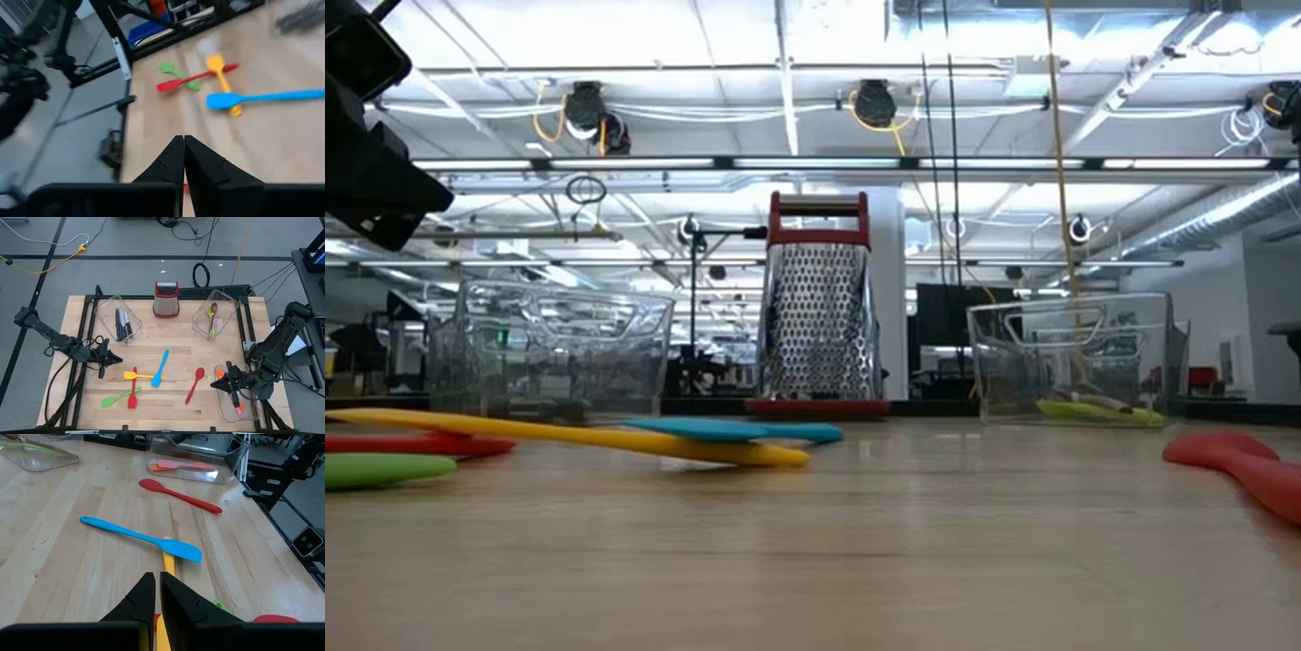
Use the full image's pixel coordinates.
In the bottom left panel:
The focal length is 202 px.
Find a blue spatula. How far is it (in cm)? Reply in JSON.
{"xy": [141, 538], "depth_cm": 31.2}
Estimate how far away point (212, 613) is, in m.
0.062
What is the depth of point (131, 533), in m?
0.316
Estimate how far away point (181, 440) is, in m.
0.642
